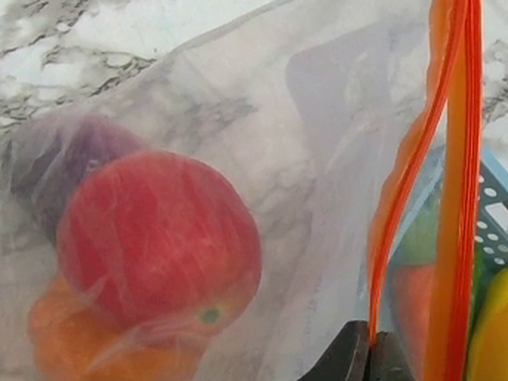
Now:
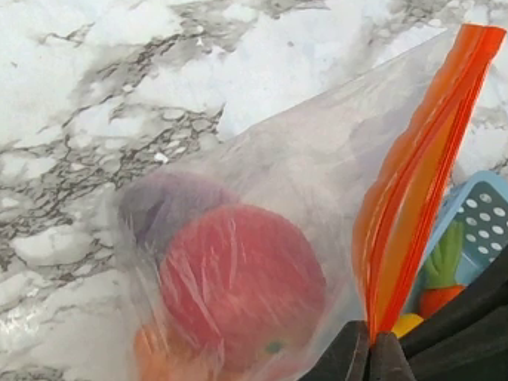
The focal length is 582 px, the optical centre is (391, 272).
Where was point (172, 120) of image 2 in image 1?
[117, 68]
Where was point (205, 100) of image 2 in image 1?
[155, 44]
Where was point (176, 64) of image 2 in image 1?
[120, 0]
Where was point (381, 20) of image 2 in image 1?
out of view
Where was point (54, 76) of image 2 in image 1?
out of view
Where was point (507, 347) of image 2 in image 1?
moved
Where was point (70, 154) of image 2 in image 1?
out of view
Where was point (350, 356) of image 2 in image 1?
on the gripper
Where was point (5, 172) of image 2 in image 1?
out of view
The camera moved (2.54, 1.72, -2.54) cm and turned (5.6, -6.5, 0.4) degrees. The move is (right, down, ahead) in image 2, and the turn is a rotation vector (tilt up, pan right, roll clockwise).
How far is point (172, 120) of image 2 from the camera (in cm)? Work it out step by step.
In image 1: (117, 68)
Lens distortion: small
Without the rotation = (117, 68) rotated by (-5.6, 6.5, -0.4) degrees = (199, 139)
Parallax in x = 199 − 172 = 27 px
Pixels from centre = 199 − 391 = -192 px
Depth = (focal length × move right − pixels from centre × move ahead) ÷ parallax = (582 × 2.54 − (-192) × (-2.54)) ÷ 27 = (1478.28 − 487.68) ÷ 27 = 990.6 ÷ 27 = 36.7 cm
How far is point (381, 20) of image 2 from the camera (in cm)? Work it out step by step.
In image 1: out of view, so can't triangulate
Depth ≈ 46.5 cm
